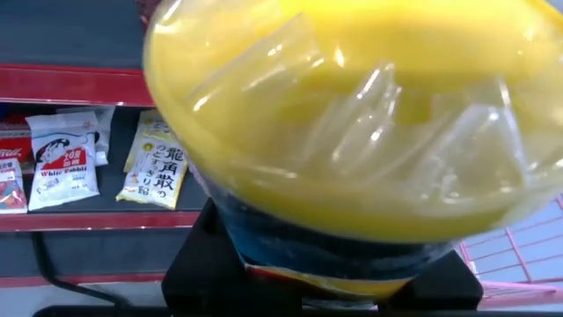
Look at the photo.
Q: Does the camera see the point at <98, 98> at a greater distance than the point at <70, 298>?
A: no
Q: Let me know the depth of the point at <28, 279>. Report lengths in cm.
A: 91.5
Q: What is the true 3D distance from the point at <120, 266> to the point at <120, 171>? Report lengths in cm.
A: 44.7
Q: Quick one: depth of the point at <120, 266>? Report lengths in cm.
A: 96.1
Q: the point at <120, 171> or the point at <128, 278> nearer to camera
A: point at <120, 171>
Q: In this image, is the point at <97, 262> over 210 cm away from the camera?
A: no
